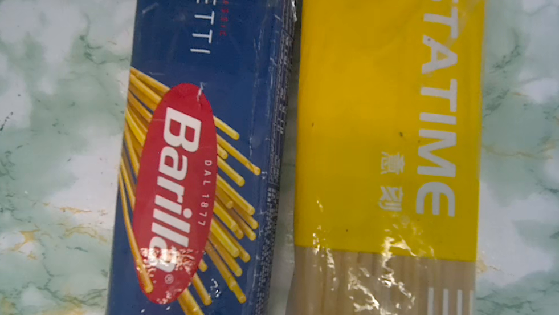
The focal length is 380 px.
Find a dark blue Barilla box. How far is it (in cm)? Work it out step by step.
Location: (195, 159)
Edges: (117, 202), (274, 218)
Size in the image = sqrt((274 - 117)^2 + (218 - 202)^2) = 158 px
Actual size: about 6.6 cm
Depth = focal length * actual size / size in the image = 380 * 6.6 / 158 = 15.9 cm
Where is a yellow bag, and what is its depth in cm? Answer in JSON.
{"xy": [386, 100], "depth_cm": 15.6}
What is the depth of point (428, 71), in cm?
15.6
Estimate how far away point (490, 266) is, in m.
0.175
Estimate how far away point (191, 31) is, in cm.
16.3
